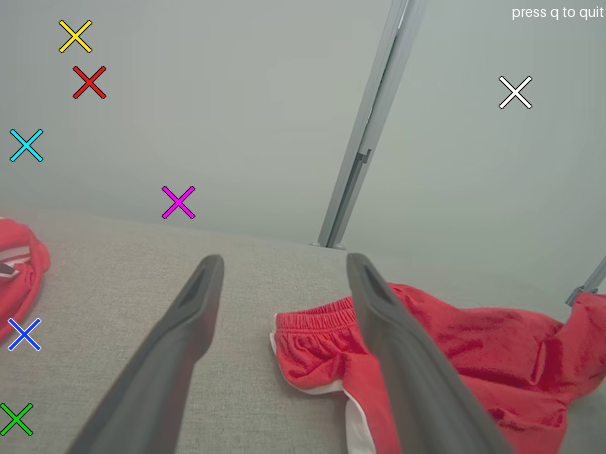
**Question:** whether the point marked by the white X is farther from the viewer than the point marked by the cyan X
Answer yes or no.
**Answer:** Yes

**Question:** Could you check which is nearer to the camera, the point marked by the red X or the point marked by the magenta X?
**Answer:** The point marked by the red X

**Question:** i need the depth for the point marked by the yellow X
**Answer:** 488mm

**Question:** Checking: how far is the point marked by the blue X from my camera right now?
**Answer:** 218mm

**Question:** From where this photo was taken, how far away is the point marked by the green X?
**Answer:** 172mm

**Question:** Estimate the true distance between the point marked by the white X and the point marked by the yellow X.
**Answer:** 919mm

